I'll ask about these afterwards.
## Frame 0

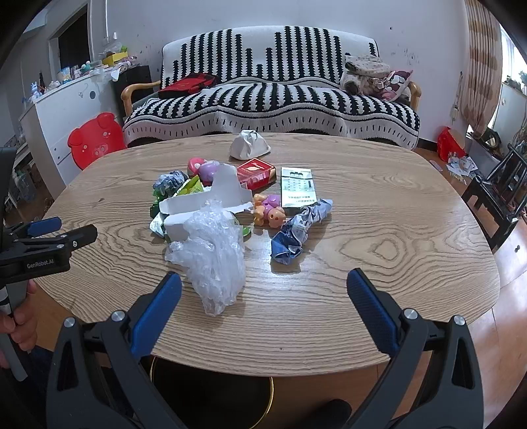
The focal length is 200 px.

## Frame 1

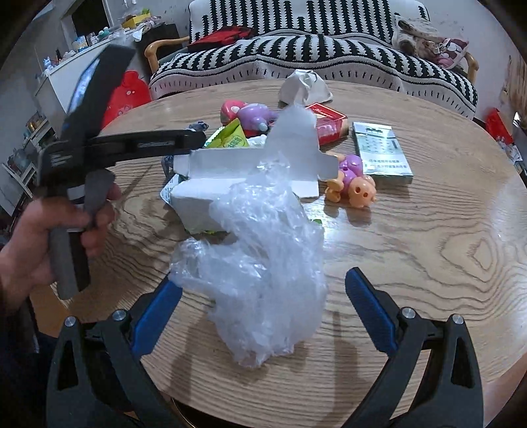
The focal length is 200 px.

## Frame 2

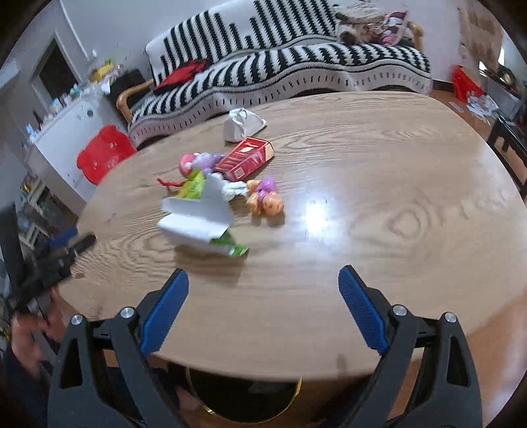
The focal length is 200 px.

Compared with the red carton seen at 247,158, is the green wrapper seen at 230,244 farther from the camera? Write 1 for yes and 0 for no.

0

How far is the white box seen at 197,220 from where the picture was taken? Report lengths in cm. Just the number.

22.3

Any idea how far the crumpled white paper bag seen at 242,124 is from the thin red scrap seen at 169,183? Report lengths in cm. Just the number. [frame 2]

17.9

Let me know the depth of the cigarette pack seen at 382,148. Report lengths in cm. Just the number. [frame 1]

19.0

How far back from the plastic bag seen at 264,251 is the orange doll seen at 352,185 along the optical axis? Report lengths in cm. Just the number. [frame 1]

6.9

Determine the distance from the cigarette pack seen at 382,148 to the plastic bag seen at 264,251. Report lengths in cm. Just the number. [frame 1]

19.1

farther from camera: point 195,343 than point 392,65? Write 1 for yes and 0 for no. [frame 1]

0

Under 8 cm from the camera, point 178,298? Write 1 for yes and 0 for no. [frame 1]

0

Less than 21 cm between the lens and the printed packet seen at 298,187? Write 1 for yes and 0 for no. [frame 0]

0

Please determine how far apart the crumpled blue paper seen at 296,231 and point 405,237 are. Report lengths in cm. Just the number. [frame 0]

18.7

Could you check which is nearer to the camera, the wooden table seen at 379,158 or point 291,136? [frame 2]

wooden table seen at 379,158

